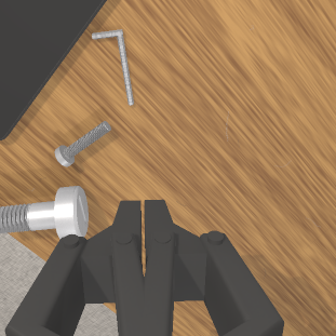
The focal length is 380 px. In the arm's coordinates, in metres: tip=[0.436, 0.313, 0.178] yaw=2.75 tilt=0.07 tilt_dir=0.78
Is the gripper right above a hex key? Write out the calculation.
Hex key: pixel (122, 57)
Going straight down, the gripper lands at: (145, 87)
Error right in the image ≈ -0.014 m
Error up in the image ≈ 0.021 m
Image right, in the arm's axes = (cos(yaw), sin(yaw)) = (cos(2.75), sin(2.75)) = (-0.924, 0.382)
Image up, in the arm's axes = (-sin(yaw), cos(yaw)) = (-0.382, -0.924)
Move = error right × image right + error up × image up = -0.014 × (-0.924, 0.382) + 0.021 × (-0.382, -0.924) = (0.005, -0.025) m
Target = tip + move = (0.436, 0.313) + (0.005, -0.025) = (0.441, 0.288) m
Distance to move = √(0.005² + (-0.025)²) = 0.025 m
Lined up (within 0.02 m)? 0.025 ≥ 0.02, so no
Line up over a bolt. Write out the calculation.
Bolt: pixel (81, 143)
Going straight down, the gripper lands at: (145, 87)
Error right in the image ≈ -0.043 m
Error up in the image ≈ -0.036 m
Image right, in the arm's axes = (cos(yaw), sin(yaw)) = (cos(2.75), sin(2.75)) = (-0.924, 0.382)
Image up, in the arm's axes = (-sin(yaw), cos(yaw)) = (-0.382, -0.924)
Move = error right × image right + error up × image up = -0.043 × (-0.924, 0.382) + (-0.036) × (-0.382, -0.924) = (0.053, 0.017) m
Target = tip + move = (0.436, 0.313) + (0.053, 0.017) = (0.489, 0.330) m
Distance to move = √(0.053² + 0.017²) = 0.056 m
Lined up already (within 0.02 m)? 0.056 ≥ 0.02, so no
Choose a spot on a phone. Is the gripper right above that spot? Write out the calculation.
Phone: pixel (14, 17)
Going straight down, the gripper lands at: (145, 87)
Error right in the image ≈ -0.076 m
Error up in the image ≈ 0.049 m
Image right, in the arm's axes = (cos(yaw), sin(yaw)) = (cos(2.75), sin(2.75)) = (-0.924, 0.382)
Image up, in the arm's axes = (-sin(yaw), cos(yaw)) = (-0.382, -0.924)
Move = error right × image right + error up × image up = -0.076 × (-0.924, 0.382) + 0.049 × (-0.382, -0.924) = (0.052, -0.074) m
Target = tip + move = (0.436, 0.313) + (0.052, -0.074) = (0.488, 0.239) m
Distance to move = √(0.052² + (-0.074)²) = 0.090 m
Lined up (within 0.02 m)? 0.090 ≥ 0.02, so no
